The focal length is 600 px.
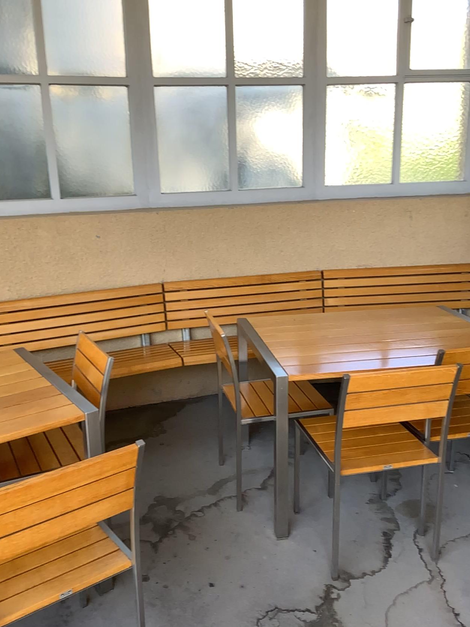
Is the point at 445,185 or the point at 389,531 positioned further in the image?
the point at 445,185

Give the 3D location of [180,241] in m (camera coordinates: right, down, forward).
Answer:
(-0.35, -0.46, 3.82)

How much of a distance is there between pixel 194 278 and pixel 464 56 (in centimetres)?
230

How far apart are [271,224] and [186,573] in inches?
90.9

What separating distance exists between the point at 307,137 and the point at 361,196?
1.77 feet

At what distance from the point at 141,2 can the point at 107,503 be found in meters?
3.03

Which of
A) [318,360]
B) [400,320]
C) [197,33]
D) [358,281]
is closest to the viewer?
[318,360]

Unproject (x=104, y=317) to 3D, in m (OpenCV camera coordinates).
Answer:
(-0.79, 0.02, 3.64)

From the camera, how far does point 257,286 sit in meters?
3.95

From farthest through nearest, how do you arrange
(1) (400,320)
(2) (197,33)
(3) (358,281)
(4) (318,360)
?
(3) (358,281), (2) (197,33), (1) (400,320), (4) (318,360)

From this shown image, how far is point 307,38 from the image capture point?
3810 millimetres

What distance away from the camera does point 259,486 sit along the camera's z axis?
298 cm

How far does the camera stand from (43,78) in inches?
135

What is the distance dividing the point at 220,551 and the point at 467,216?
2.85 metres

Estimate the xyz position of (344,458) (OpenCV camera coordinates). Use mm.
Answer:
(427, 566, 2359)

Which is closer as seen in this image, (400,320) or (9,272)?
(400,320)

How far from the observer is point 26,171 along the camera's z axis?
3527 mm

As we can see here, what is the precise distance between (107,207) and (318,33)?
1.75m

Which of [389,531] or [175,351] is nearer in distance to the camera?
[389,531]

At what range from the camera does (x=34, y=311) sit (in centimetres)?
347

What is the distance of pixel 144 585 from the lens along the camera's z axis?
229 cm

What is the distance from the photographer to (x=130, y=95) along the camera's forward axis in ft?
12.0

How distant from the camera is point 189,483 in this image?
9.85 ft
